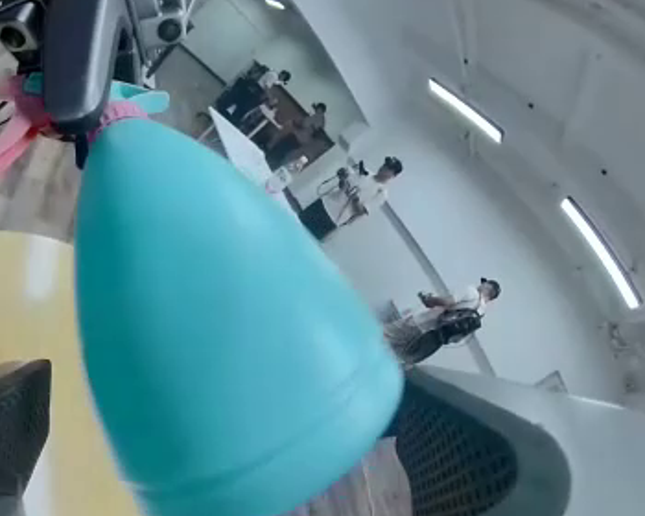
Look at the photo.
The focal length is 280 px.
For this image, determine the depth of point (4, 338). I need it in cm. about 23.3cm
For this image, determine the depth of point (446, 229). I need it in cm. about 484.4cm
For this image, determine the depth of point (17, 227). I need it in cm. about 81.8cm
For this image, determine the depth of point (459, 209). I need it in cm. about 484.2cm
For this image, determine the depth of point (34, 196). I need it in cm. about 95.8cm
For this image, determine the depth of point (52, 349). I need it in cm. about 30.3cm
